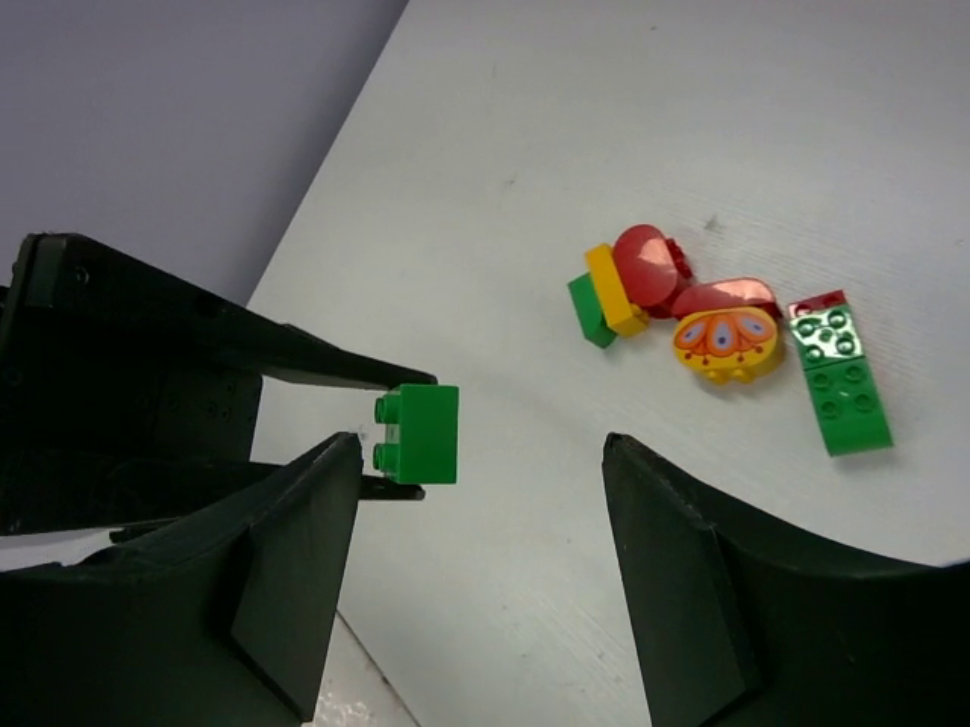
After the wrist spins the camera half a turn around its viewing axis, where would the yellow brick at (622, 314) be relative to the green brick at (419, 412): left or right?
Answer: left
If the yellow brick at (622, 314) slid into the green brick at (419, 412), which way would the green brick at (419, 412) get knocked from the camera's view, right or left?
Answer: left
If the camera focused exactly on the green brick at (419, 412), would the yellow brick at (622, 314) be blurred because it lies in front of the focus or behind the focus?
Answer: behind the focus
